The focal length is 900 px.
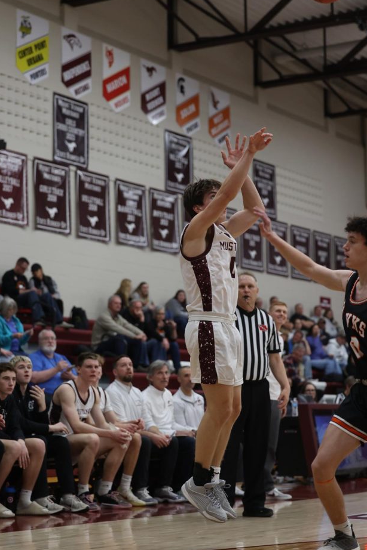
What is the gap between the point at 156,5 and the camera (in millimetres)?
18475

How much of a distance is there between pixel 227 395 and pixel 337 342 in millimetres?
14214

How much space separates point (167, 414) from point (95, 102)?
28.2ft

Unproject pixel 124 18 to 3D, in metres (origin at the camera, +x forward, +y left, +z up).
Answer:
(17.56, 1.16, 5.00)

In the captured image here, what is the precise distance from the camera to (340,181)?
2400 cm

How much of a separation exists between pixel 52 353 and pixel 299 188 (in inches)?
488

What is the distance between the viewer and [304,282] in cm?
2218

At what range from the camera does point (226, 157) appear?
5.67m

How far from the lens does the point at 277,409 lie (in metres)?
9.39

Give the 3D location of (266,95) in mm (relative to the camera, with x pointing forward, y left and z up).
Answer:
(21588, -1989, 4286)

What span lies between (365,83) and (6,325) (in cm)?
1491

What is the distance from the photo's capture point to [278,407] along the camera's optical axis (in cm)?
821

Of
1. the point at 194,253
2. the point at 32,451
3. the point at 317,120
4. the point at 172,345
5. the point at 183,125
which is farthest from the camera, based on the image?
the point at 317,120

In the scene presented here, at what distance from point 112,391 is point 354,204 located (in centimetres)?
1616

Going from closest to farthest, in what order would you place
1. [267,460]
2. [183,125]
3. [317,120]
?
[267,460]
[183,125]
[317,120]

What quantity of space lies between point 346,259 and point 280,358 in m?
3.33

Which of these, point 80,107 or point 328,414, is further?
point 80,107

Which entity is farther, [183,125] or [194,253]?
[183,125]

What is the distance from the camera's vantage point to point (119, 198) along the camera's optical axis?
17012 mm

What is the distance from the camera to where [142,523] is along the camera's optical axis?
21.5 feet

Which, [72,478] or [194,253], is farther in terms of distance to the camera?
[72,478]

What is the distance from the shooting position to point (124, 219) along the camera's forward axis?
1708 cm

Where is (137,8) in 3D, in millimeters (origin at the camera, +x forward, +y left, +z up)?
(17933, 908, 5306)
